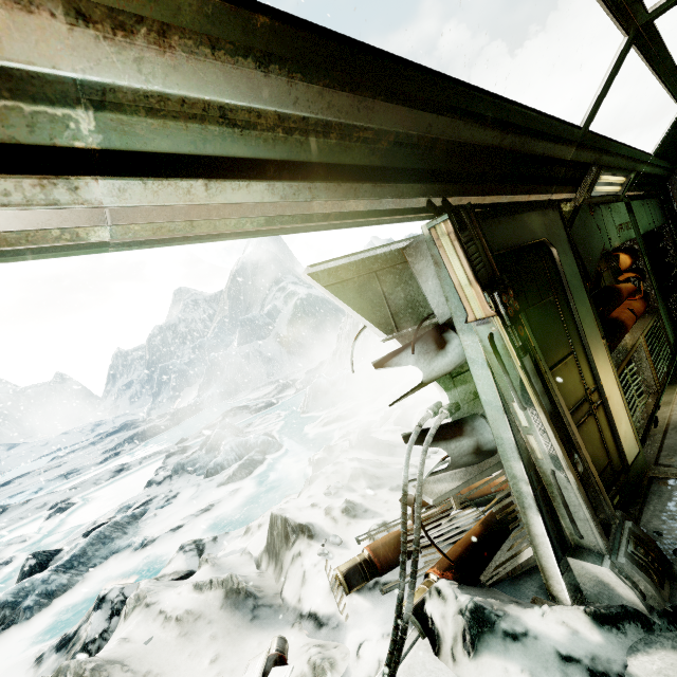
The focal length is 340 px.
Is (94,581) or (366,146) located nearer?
(366,146)

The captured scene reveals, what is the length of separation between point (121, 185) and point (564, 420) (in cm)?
255

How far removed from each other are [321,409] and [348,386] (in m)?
1.80

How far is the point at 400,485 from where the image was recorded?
15.8ft

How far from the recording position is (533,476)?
7.56ft

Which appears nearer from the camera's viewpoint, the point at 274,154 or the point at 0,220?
the point at 0,220

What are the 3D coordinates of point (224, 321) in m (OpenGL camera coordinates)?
(-22.23, 3.41, -66.19)

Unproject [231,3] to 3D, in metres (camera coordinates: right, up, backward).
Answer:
(-0.28, 0.88, -0.89)

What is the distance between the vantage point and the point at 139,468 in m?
18.4

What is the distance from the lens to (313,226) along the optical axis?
1.52 meters

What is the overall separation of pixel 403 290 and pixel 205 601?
432cm

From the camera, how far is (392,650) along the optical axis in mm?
2086

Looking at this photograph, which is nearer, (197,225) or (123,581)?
(197,225)

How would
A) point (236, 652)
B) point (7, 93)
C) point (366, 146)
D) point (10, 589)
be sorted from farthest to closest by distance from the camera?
point (10, 589) > point (236, 652) > point (366, 146) > point (7, 93)

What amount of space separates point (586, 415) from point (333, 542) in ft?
9.91

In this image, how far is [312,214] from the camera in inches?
56.6

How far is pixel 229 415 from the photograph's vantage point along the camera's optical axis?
73.5 ft

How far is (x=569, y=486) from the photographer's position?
6.72 feet

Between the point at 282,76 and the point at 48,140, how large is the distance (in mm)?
678

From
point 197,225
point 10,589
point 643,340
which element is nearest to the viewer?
point 197,225

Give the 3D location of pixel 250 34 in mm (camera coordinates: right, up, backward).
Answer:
(-248, 854, -951)

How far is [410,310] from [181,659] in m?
4.16

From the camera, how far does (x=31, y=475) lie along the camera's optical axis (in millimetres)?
28906
